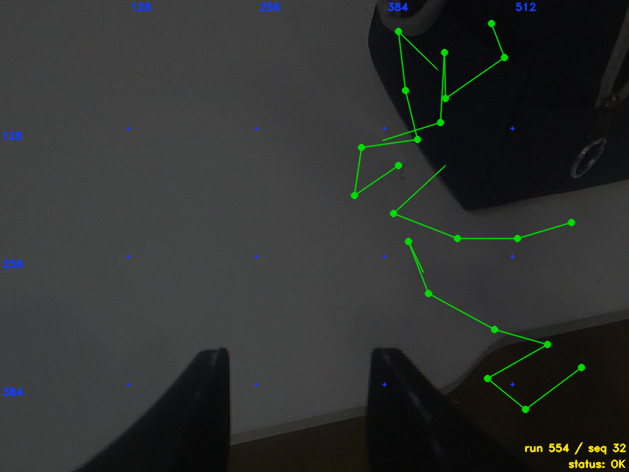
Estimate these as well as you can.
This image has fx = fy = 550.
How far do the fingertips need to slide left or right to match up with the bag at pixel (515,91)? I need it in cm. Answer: right by 12.6 cm
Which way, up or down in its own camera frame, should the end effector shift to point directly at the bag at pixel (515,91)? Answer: up
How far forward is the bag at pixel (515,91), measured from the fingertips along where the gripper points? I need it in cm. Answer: 23.3 cm
